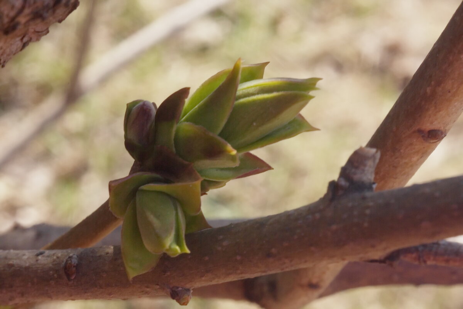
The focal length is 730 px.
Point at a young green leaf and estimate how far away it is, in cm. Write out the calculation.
Position in the image: (262, 116)
Edge pixels: (220, 136), (307, 94)
Apparent size = sqrt((307 - 220)^2 + (136 - 94)^2) = 97 px
Physical size: about 1.2 cm
Distance = focal length * physical size / apparent size = 730 * 1.2 / 97 = 9.0 cm
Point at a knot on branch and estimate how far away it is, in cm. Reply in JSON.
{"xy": [355, 174], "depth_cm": 8.1}
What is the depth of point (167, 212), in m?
0.084
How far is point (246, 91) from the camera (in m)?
0.088
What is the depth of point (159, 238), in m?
0.081
